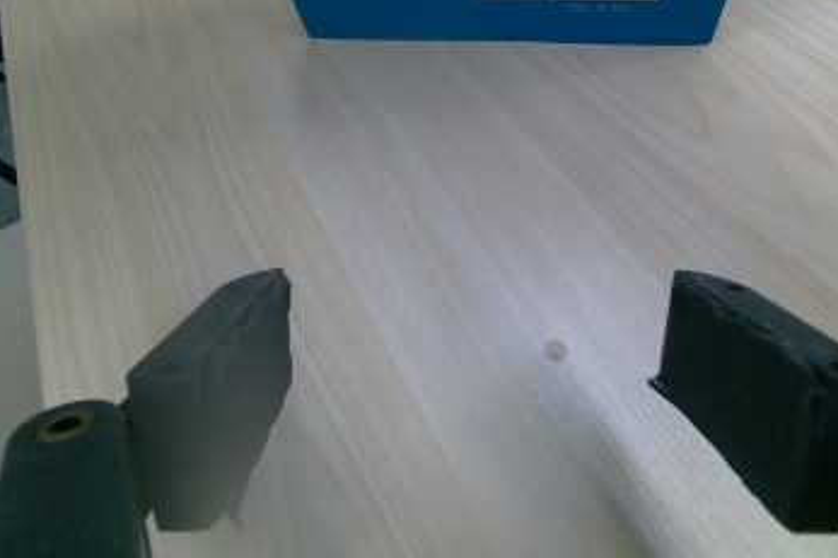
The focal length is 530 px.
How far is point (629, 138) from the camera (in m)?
0.185
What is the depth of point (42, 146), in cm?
23.9
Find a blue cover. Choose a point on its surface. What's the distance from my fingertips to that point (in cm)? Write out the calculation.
Where the fingertips would meet: at (473, 298), depth ≈ 11.2 cm
Blue cover: at (621, 10), depth ≈ 19.5 cm
Forward = object depth - fingertip depth = 19.5 - 11.2 = 8.3 cm
Right of the fingertips ≈ 6.2 cm
Down from the fingertips ≈ -10.2 cm
Straight-line distance = √(forward² + right² + down²) = √(8.3² + 6.2² + (-10.2)²) = 14.5 cm
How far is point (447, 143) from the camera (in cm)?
19.8
